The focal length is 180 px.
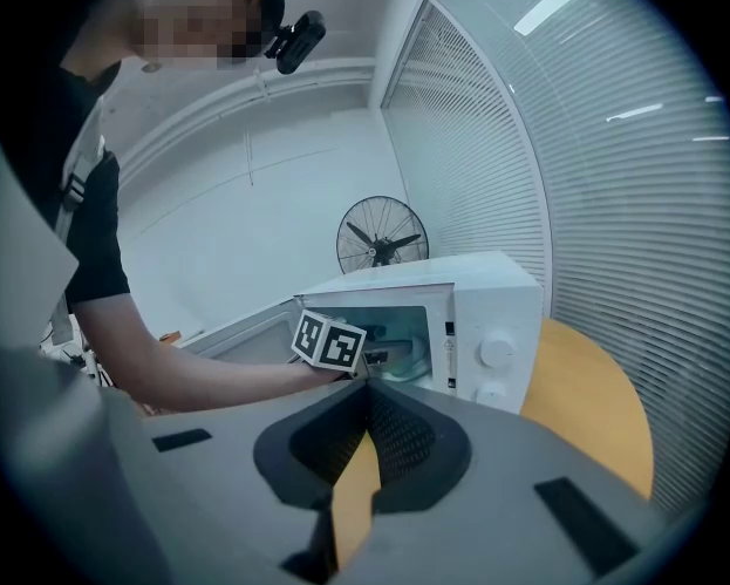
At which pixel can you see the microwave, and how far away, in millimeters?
(484, 308), 171 millimeters

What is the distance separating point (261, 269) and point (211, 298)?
0.660 meters

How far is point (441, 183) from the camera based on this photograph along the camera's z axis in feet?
2.983

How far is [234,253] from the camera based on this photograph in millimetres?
1447

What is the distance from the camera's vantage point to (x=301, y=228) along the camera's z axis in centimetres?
150.3

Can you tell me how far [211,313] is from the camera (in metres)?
1.500

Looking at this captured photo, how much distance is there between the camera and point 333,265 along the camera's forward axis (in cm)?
160.1

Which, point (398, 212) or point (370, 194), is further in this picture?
point (370, 194)

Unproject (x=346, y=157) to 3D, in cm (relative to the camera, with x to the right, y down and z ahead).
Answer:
(-17.9, -127.5, 143.6)

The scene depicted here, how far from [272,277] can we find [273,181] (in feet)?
2.979

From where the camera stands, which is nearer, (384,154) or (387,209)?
(387,209)

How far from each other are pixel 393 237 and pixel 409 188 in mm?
493

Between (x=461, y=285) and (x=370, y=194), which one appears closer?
(x=461, y=285)

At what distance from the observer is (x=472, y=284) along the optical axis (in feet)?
0.605

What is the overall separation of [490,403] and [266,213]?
186.1 cm

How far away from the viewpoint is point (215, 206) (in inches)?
52.36

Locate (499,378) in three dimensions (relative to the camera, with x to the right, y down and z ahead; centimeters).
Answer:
(16.8, 10.7, 17.8)

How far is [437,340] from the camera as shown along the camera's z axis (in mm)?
249
